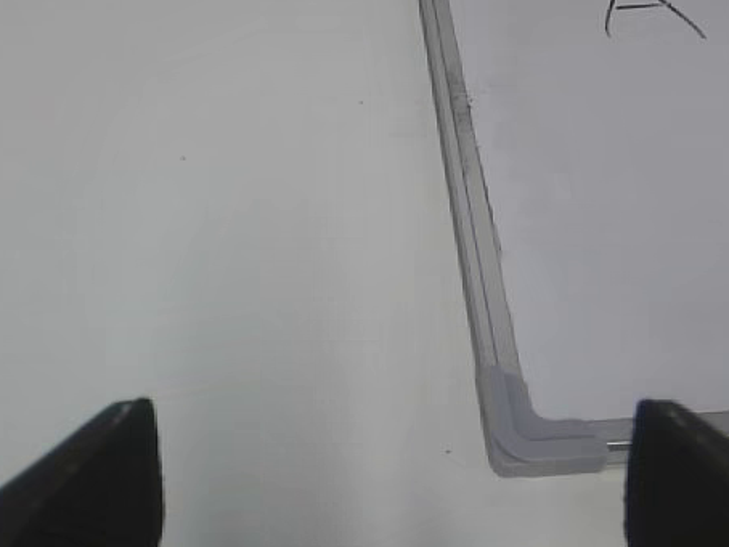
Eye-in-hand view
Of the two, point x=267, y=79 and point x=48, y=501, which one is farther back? My answer is point x=267, y=79.
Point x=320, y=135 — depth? It's 49.0 cm away.
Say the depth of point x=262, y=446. Looks like 37.1 cm.
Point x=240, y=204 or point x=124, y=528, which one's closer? Point x=124, y=528.
